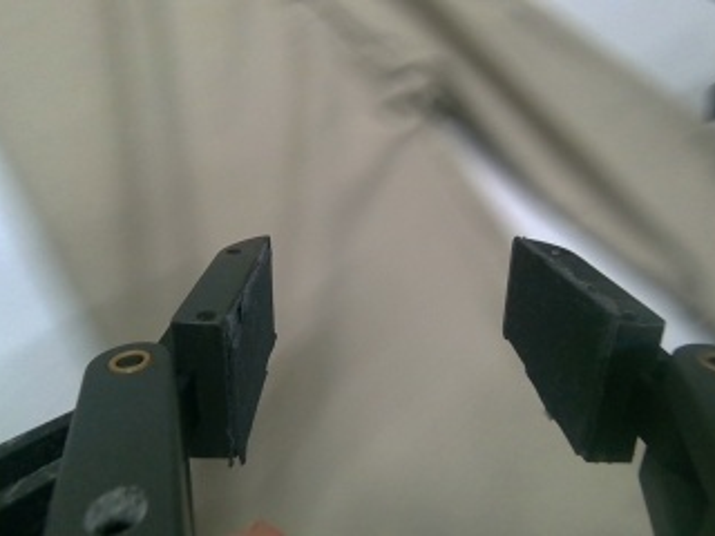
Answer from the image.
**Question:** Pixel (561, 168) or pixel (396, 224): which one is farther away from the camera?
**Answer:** pixel (561, 168)

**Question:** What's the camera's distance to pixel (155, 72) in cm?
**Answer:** around 18.5 centimetres

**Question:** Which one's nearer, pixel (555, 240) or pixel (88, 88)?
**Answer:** pixel (88, 88)

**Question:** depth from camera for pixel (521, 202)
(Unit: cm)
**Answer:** around 20.5 centimetres

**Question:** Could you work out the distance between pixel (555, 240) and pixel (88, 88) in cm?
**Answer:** around 18.8 centimetres

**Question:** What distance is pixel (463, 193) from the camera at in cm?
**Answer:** around 19.7 centimetres

